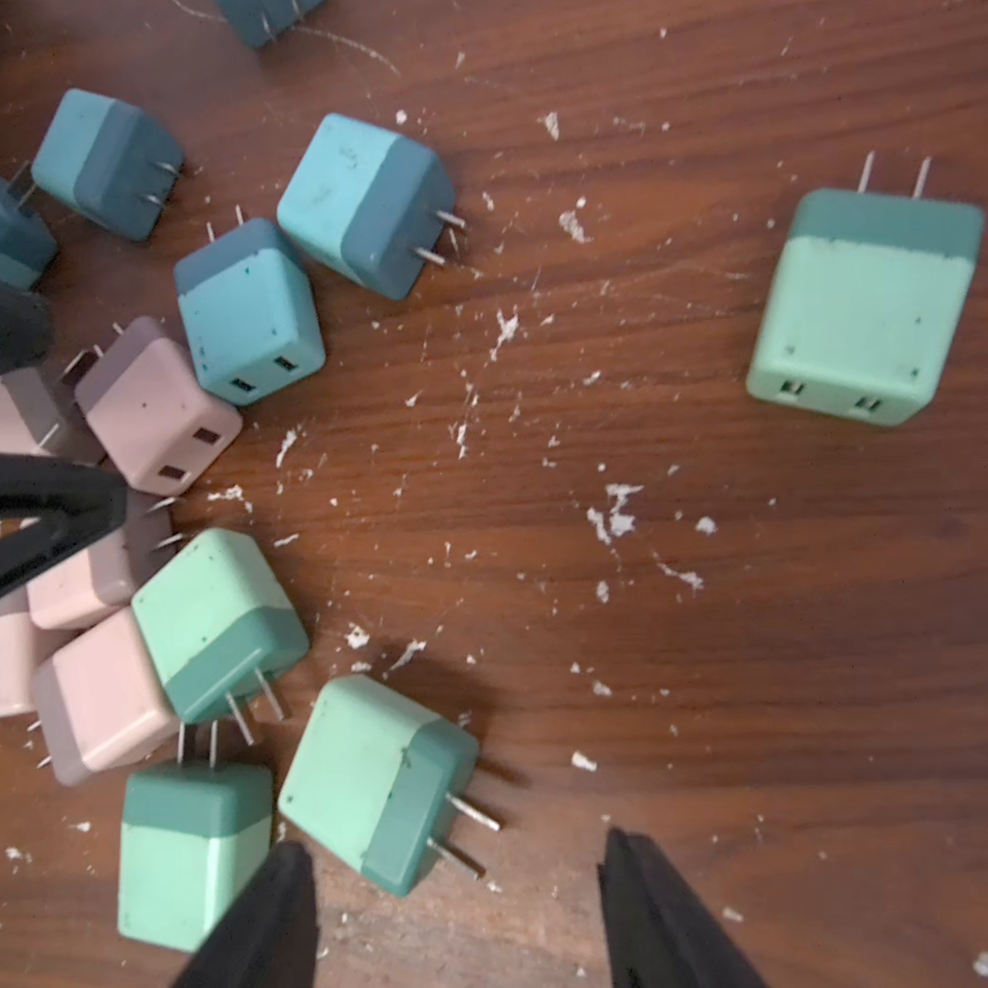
Suppose the left side of the image were blacked out. Would the teal-blue plug at (247, 307) be hidden?
yes
Which of the teal-blue plug at (247, 307) or the teal plug at (874, 273) would a right-to-left scan of the image pass over second?
the teal-blue plug
Suppose the picture is rotated 270 degrees counterclockwise. Is the teal plug at (874, 273) then in the bottom or top half?
bottom
